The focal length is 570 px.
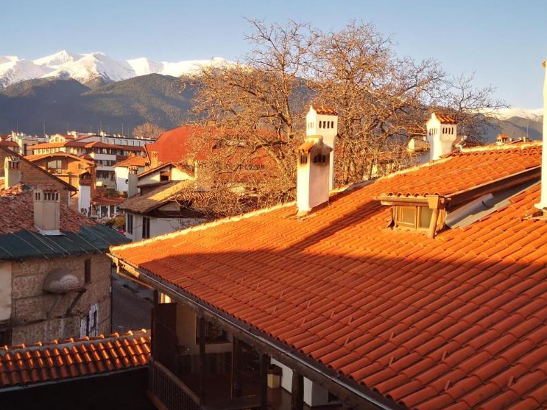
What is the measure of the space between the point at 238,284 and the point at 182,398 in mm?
2961

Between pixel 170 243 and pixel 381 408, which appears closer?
pixel 381 408

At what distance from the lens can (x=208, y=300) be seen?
7128 mm

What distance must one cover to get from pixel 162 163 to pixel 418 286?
1708 inches

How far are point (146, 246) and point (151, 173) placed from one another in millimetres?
32907

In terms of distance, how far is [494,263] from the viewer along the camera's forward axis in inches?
223

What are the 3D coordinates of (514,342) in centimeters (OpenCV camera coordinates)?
(174, 100, 424)

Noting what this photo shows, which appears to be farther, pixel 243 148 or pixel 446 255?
pixel 243 148

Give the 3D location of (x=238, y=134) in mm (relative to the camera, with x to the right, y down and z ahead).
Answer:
(-1314, -2621, 21371)

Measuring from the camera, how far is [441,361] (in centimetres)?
430

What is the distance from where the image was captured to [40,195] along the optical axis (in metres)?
19.7

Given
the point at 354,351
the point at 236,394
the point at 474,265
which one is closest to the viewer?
the point at 354,351

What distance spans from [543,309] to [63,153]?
69.6m

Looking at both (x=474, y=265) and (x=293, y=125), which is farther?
(x=293, y=125)

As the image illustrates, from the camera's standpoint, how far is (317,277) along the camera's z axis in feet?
23.0

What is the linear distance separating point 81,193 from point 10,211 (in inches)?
1021

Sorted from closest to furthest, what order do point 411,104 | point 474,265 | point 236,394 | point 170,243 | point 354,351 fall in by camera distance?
point 354,351 → point 474,265 → point 236,394 → point 170,243 → point 411,104

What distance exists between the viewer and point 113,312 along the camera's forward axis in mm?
25432

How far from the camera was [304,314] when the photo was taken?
600 centimetres

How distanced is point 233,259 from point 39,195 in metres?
13.4

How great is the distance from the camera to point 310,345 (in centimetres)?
526

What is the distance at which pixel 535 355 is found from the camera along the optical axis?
396 centimetres

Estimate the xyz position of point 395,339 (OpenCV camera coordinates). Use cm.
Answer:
(103, 114, 489)
